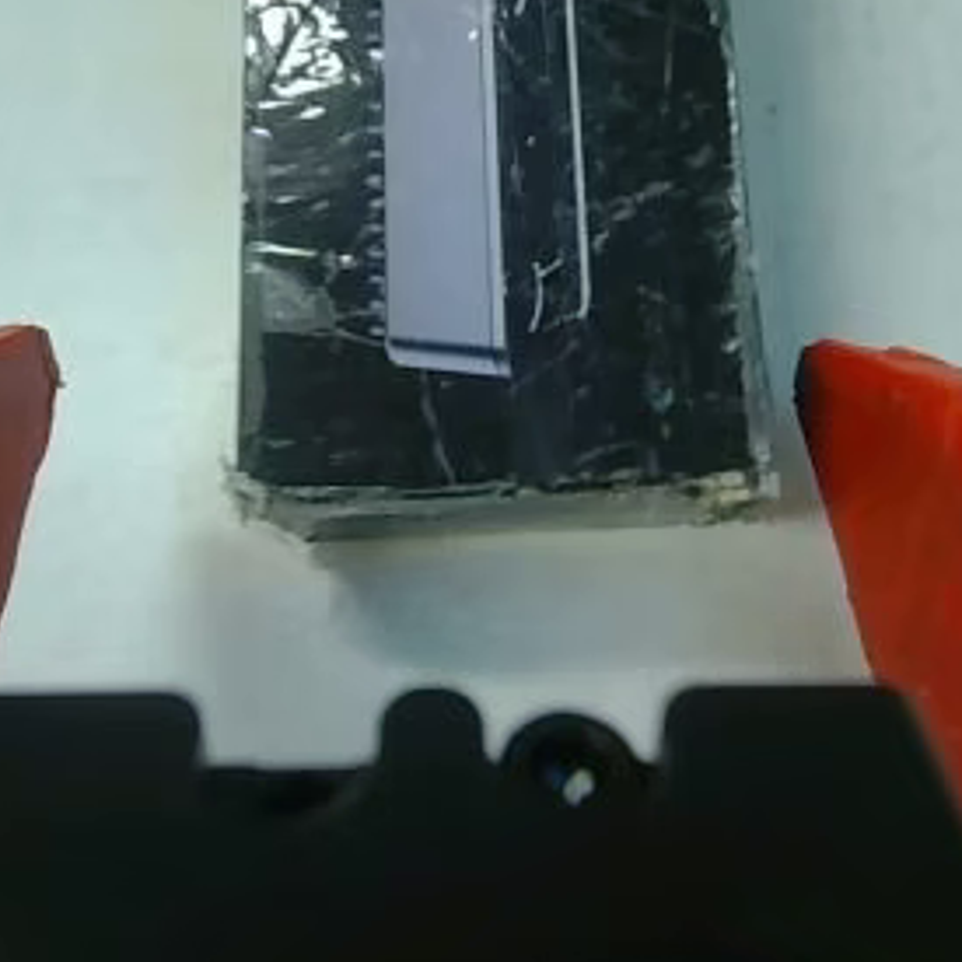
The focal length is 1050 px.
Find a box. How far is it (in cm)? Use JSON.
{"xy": [501, 327], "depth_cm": 10.9}
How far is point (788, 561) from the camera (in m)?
0.124
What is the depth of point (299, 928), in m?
0.048
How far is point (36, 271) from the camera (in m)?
0.160
